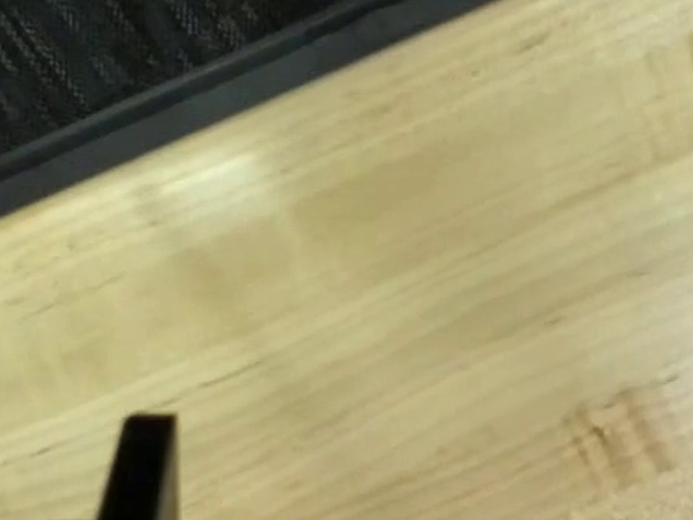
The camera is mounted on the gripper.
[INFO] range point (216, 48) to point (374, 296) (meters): 0.99
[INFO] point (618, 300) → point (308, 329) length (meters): 0.08
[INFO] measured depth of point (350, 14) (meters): 1.24
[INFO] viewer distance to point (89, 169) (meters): 1.26
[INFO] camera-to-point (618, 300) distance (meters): 0.29
